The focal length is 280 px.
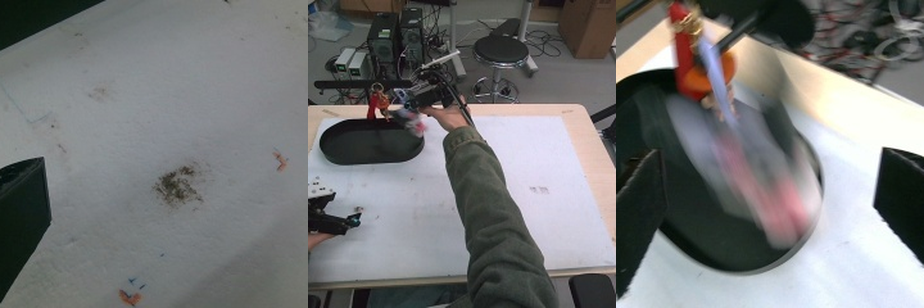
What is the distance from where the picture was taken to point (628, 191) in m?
0.070

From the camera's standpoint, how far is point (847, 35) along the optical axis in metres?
1.234

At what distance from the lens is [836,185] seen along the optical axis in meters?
0.273

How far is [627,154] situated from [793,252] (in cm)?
22.3

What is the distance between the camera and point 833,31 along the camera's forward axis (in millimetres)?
1259

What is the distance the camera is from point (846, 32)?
1243 millimetres

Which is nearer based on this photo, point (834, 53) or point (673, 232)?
point (673, 232)

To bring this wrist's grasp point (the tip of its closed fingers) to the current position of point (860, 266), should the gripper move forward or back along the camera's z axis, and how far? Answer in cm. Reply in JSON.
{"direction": "forward", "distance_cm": 12.3}

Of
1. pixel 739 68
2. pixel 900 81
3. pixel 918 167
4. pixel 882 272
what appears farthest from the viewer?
pixel 900 81

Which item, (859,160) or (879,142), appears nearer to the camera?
(859,160)

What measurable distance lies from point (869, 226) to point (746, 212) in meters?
0.110

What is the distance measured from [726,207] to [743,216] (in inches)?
0.77

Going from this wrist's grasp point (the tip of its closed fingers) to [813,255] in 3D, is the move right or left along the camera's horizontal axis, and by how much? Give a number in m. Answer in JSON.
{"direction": "right", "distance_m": 0.039}

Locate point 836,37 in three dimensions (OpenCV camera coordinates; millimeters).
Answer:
(282, -503, 1239)

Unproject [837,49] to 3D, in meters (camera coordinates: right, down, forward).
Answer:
(0.279, -0.441, 1.206)

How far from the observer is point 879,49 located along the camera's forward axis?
1.169 metres

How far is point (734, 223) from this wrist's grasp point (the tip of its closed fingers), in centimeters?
16.6

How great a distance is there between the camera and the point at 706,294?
0.780 ft

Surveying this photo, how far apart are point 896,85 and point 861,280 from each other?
3.299 feet

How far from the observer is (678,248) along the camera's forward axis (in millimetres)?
246

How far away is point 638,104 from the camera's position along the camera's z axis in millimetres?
357

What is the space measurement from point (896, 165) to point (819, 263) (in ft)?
0.550

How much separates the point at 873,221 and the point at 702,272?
15.8 cm

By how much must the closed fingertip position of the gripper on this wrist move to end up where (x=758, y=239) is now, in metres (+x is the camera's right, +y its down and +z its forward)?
(-0.008, 0.071, 0.142)

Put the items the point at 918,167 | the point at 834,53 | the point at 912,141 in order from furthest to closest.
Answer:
1. the point at 834,53
2. the point at 912,141
3. the point at 918,167

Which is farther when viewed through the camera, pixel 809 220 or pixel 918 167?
pixel 809 220

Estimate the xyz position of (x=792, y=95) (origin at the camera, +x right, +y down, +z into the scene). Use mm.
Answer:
(27, -73, 353)
